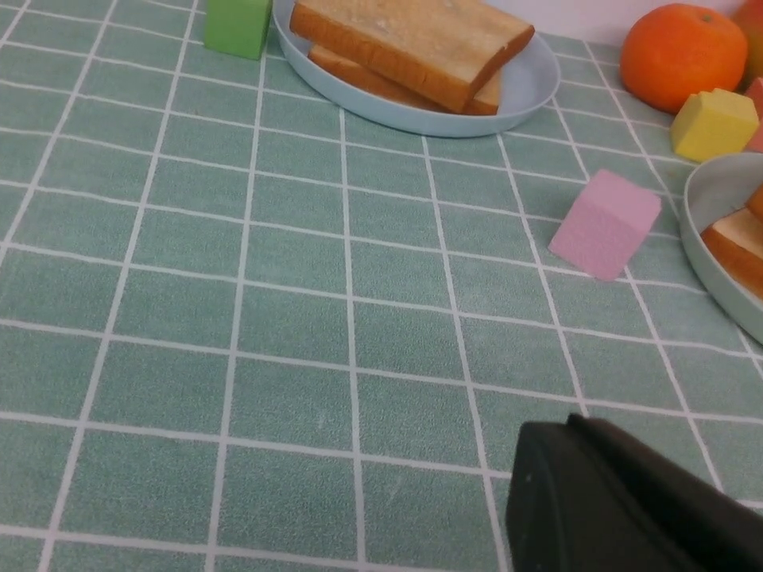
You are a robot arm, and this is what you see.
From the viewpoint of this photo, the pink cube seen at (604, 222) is 33.9 cm away.
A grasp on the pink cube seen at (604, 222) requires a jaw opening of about 3.6 cm.
